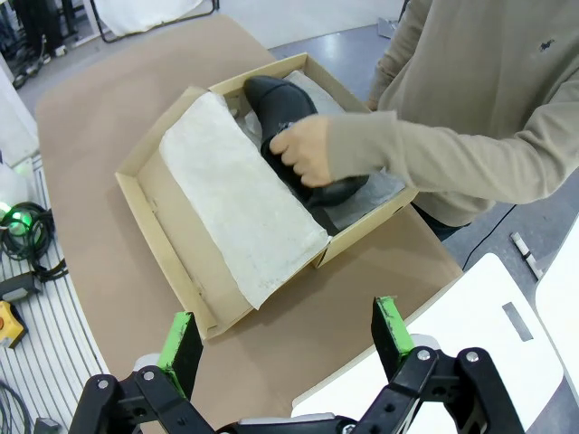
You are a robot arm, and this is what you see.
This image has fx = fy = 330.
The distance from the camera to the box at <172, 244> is 20.4 in.
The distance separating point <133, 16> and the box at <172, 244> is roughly 93.6 in.
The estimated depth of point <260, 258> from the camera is 17.3 in.
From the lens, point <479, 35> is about 14.6 in away.
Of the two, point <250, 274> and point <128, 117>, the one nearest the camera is point <250, 274>.
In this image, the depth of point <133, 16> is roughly 76.8 in.
